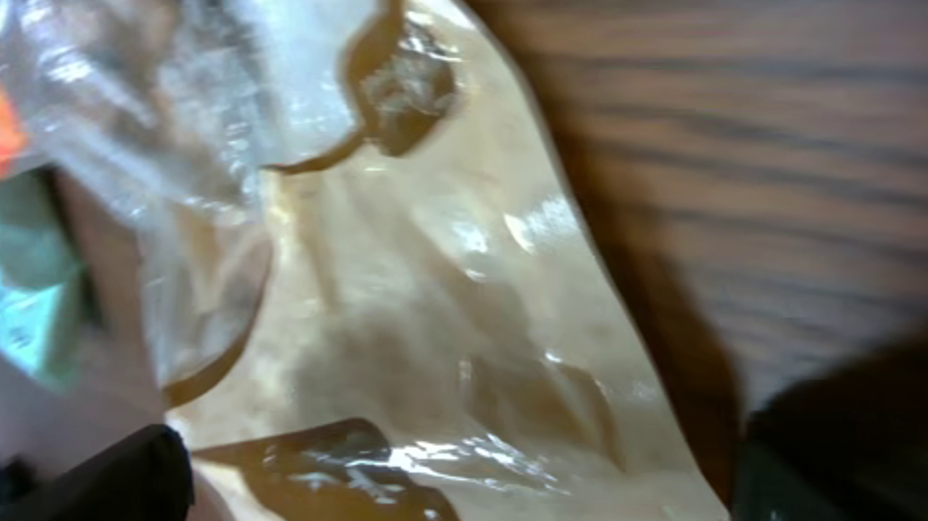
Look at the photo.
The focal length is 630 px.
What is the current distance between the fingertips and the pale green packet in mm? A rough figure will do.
238 mm
